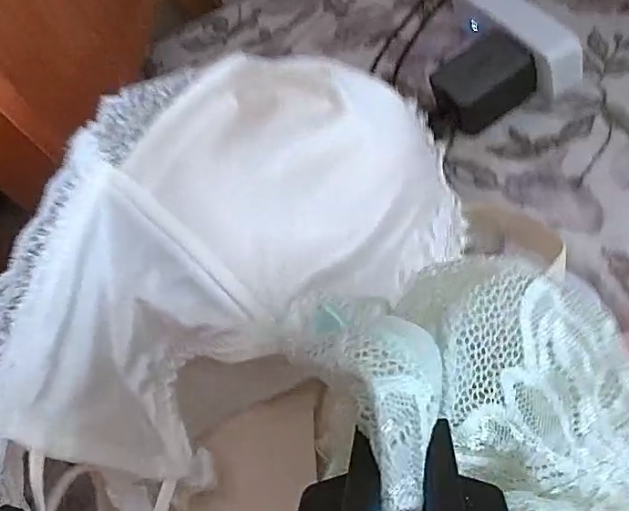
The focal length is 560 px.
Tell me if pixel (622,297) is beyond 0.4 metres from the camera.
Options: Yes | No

No

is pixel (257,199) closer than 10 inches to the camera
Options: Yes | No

Yes

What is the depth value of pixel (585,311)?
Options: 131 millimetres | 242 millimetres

131 millimetres

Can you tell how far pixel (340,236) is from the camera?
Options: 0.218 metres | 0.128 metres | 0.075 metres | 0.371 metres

0.218 metres

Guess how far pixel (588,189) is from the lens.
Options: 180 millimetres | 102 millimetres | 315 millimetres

315 millimetres

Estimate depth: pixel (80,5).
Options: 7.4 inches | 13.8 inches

13.8 inches

